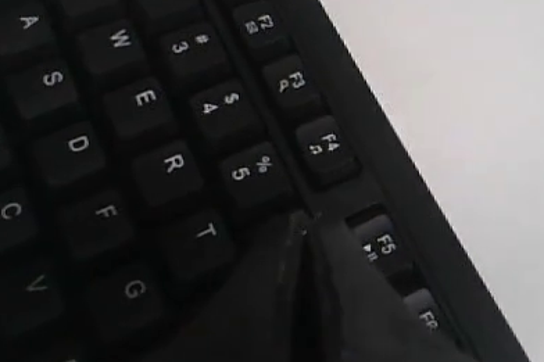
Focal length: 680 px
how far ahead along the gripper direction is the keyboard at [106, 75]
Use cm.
Still 7.1 centimeters.

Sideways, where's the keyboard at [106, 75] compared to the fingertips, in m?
Maybe 0.050 meters to the left.

